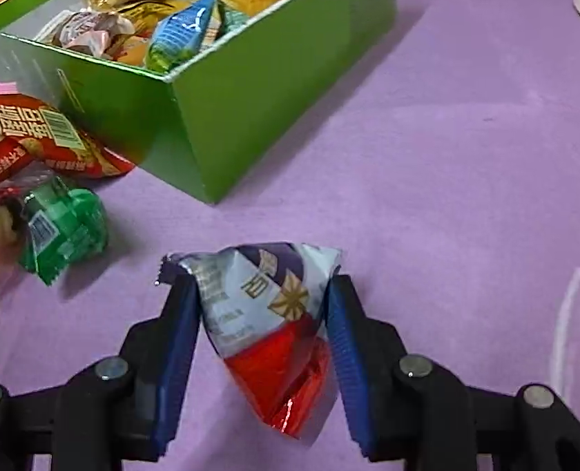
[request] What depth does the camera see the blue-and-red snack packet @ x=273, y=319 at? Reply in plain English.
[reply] Approximately 4.3 inches.
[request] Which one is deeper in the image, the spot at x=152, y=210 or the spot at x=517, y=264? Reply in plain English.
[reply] That would be the spot at x=152, y=210.
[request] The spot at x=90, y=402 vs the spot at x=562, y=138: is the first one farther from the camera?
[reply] No
